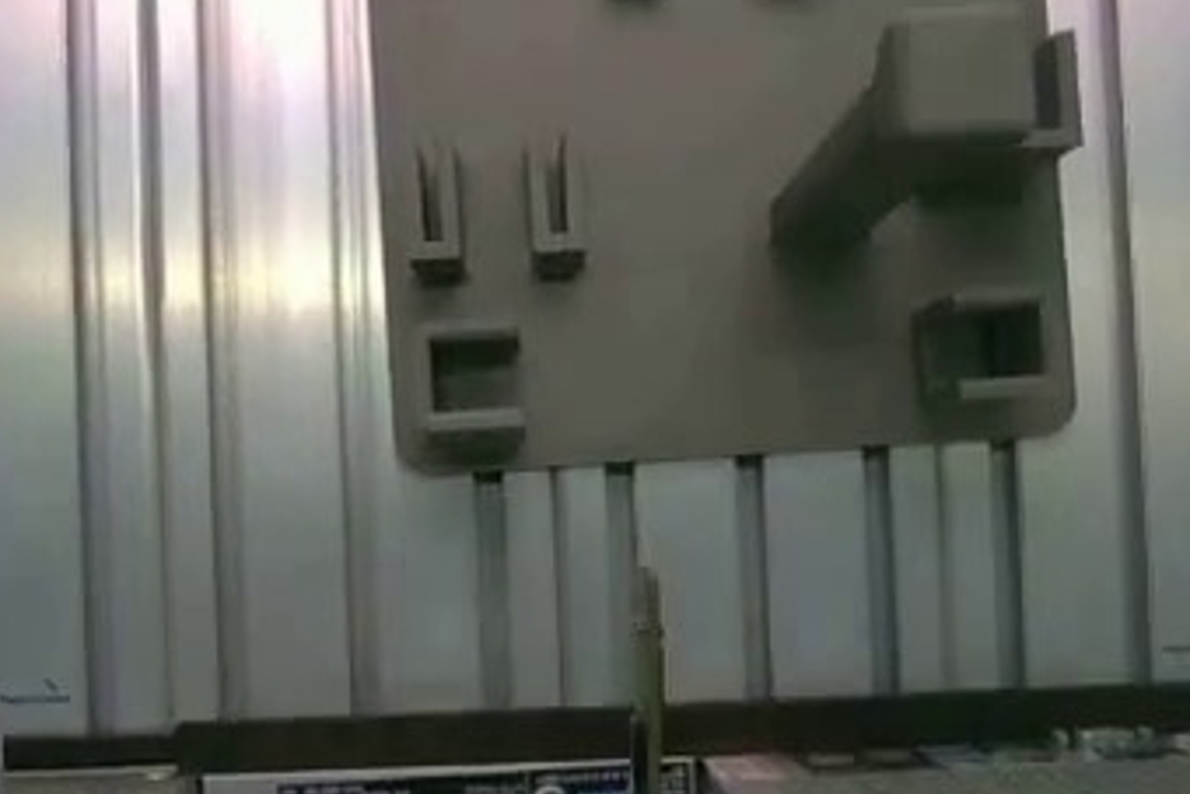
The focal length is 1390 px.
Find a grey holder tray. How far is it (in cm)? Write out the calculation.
Pixel: (726, 82)
Edges: (378, 111), (1077, 70)
Size in pixels = √((1077 − 378)² + (111 − 70)²) = 700 px
Real size ≈ 20.2 cm
Depth = focal length × real size / size in pixels = 1390 × 20.2 / 700 = 40.1 cm
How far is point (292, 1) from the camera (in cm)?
42.5
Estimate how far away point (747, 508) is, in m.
0.426
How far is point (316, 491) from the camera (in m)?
0.421
